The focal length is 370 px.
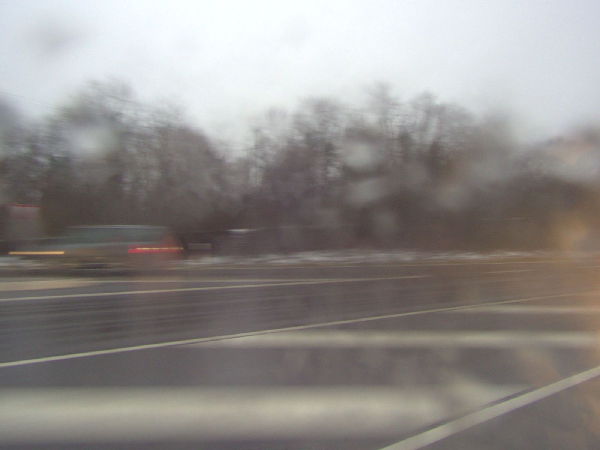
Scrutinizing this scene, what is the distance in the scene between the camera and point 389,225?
23822mm

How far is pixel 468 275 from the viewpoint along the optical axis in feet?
84.1

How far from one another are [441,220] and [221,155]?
1507 centimetres

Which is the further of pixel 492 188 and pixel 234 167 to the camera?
pixel 492 188

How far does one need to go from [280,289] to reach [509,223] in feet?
75.0

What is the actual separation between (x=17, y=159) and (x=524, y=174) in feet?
109

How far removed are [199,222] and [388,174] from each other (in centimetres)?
1215

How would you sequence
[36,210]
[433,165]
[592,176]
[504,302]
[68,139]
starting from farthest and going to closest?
1. [592,176]
2. [433,165]
3. [68,139]
4. [36,210]
5. [504,302]

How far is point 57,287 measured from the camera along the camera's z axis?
846cm

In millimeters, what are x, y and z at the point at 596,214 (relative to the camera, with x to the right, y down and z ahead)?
(24097, -801, 31207)

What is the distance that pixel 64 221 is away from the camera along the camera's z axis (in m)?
20.5

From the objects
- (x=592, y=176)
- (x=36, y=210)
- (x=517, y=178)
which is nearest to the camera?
(x=36, y=210)

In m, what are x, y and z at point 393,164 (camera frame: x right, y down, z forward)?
(5.91, -3.70, 23.66)

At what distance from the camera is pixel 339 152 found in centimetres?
2359

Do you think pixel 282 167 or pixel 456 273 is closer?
pixel 282 167

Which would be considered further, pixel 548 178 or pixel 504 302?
pixel 548 178

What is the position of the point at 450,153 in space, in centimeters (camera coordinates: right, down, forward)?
(1018, -465, 2553)

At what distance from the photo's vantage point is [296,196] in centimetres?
2245

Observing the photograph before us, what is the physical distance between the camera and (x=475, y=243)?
25.7 m

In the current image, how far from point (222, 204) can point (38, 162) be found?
900 centimetres

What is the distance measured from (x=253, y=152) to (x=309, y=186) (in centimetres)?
1605

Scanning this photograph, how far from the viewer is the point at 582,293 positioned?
9.59 m

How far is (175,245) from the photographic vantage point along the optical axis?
42.2 ft
